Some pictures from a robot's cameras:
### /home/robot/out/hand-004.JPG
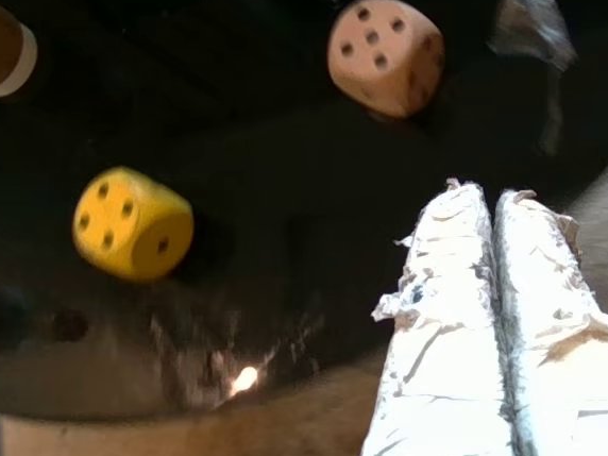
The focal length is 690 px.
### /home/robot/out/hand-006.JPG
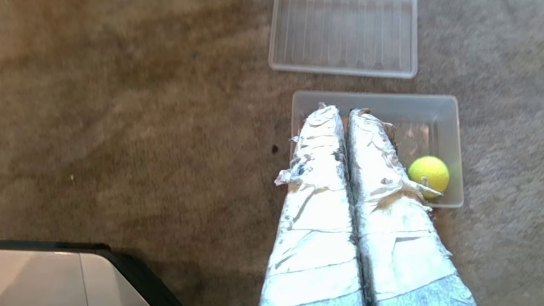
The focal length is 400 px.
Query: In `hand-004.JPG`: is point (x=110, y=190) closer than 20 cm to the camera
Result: no
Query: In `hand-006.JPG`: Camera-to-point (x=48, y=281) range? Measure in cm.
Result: 44.0 cm or so.
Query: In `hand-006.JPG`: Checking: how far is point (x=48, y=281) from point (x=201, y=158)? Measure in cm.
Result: 32.4 cm
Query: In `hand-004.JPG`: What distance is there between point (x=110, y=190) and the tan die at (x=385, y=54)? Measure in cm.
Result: About 18.5 cm, straight-line.
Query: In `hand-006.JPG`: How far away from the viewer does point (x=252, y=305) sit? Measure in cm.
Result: Its depth is about 65.3 cm.
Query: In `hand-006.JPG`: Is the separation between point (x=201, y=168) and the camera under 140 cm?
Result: yes
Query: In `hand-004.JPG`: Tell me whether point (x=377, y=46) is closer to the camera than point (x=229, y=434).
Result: yes
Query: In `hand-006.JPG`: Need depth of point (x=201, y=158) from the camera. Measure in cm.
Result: I'd say 72.0 cm.
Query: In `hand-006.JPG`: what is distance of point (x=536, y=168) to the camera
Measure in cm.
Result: I'd estimate 66.6 cm.
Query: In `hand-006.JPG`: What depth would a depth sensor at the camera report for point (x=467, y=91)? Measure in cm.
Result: Point (x=467, y=91) sits about 70.7 cm away.
